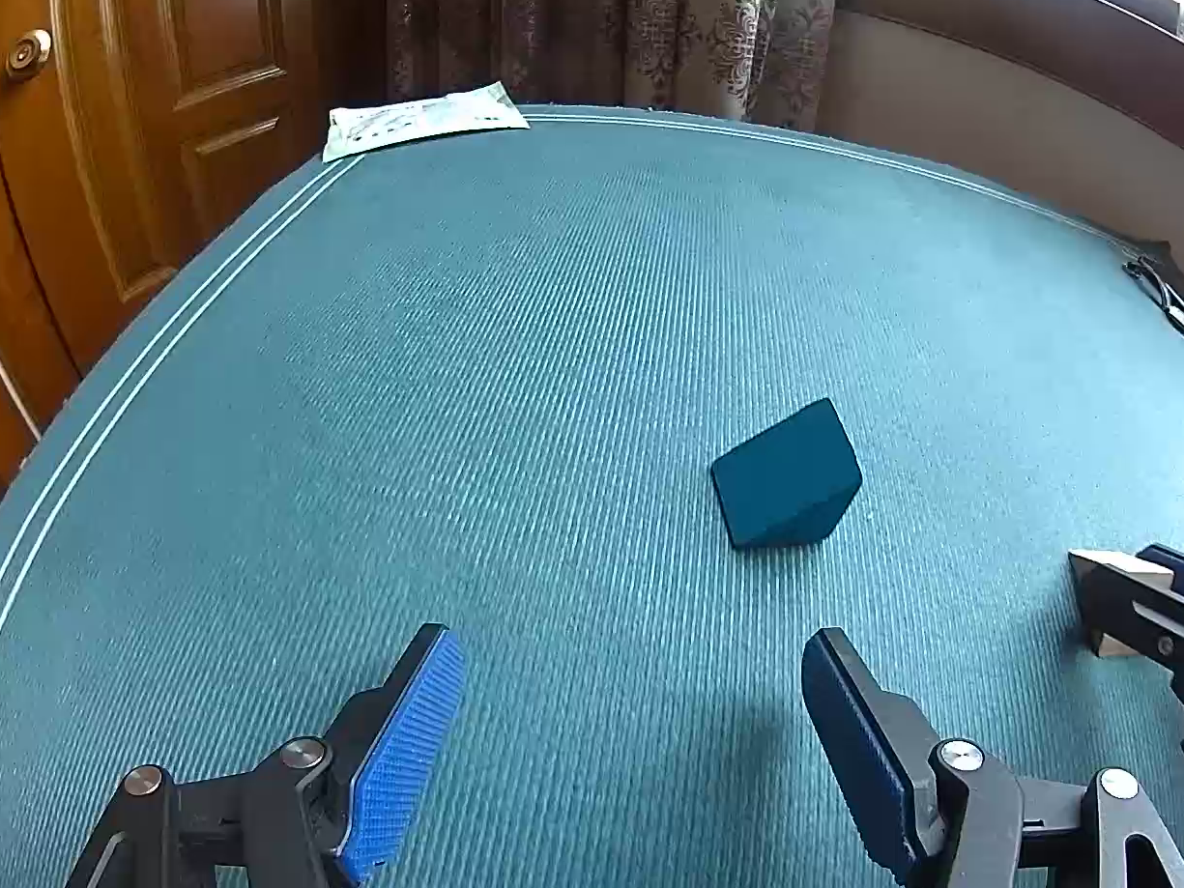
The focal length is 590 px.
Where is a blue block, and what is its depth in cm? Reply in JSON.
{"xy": [785, 486], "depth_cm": 14.8}
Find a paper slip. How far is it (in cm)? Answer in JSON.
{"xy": [463, 111], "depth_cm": 36.9}
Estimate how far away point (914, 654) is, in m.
0.132
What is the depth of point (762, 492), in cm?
15.1
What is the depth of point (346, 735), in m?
0.076
